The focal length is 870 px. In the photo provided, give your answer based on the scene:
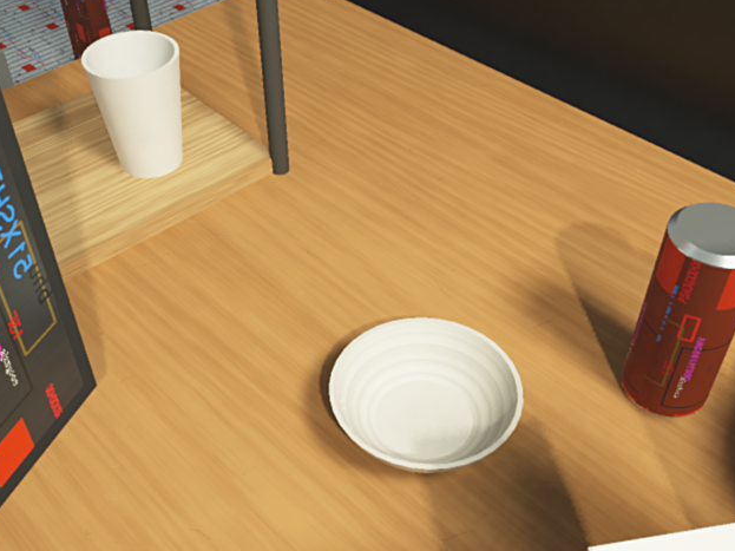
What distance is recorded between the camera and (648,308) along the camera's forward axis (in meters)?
0.510

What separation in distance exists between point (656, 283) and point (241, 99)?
0.456m

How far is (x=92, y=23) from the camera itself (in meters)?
2.307

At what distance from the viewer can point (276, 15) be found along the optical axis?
2.081 feet

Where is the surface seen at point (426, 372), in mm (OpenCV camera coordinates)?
(38, 62, 564)

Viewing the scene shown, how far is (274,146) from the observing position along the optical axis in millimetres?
709

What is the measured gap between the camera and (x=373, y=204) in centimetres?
70.0

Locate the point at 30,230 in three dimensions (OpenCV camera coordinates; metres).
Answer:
(-0.149, -0.020, 0.382)

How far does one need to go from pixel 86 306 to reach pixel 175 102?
17.2 centimetres

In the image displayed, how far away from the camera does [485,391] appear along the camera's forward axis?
54.6 centimetres

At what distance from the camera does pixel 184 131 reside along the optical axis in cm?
75.0

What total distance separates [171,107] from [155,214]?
0.271ft

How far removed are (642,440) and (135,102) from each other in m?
0.423

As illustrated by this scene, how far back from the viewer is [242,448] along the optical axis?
52.9cm

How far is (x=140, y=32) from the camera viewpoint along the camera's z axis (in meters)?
0.677

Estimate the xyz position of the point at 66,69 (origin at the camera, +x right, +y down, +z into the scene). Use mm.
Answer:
(-296, -203, 854)

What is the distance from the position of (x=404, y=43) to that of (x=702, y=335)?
0.504 m
